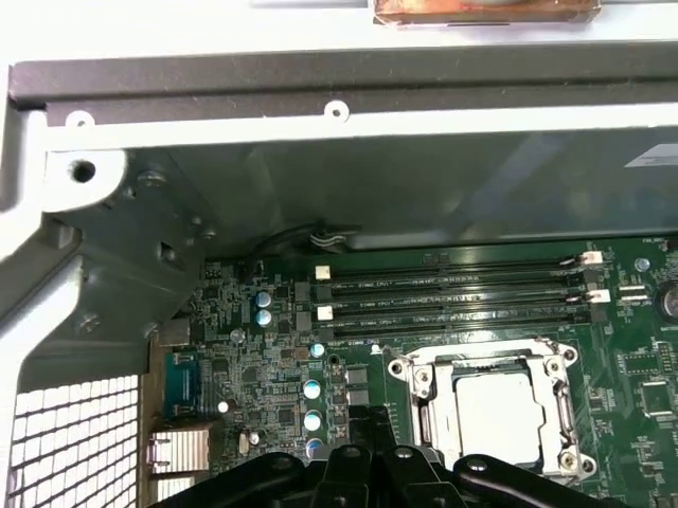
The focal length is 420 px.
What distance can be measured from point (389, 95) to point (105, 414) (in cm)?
14.4

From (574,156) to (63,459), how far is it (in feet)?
0.594

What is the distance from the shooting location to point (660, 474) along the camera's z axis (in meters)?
0.214

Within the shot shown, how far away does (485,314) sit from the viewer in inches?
8.86

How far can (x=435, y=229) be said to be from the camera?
0.210 m

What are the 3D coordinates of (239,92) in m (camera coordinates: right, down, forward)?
(-0.019, -0.033, 0.083)

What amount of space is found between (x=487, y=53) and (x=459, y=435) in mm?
179

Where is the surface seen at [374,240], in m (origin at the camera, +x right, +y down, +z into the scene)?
(0.020, -0.010, 0.225)

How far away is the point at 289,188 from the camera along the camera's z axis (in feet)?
0.472

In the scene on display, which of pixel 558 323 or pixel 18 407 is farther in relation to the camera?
pixel 558 323

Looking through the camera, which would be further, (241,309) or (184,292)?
(241,309)

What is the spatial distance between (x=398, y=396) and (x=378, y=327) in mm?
37

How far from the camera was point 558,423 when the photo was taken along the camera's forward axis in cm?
21.1

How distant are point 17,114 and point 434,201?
136mm

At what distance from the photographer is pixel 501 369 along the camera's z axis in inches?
8.51

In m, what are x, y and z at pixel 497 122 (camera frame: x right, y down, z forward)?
(0.032, -0.028, 0.085)

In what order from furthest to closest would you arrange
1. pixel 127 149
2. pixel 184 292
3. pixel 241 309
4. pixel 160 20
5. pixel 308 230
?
pixel 160 20
pixel 241 309
pixel 308 230
pixel 184 292
pixel 127 149

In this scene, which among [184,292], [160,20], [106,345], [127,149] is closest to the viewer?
[127,149]

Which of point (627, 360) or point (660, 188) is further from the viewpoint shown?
point (627, 360)

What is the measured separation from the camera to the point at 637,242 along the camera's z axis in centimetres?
24.0

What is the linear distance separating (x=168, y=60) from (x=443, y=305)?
18.1 cm

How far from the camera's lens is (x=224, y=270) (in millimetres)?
226

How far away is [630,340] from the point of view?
0.228 m
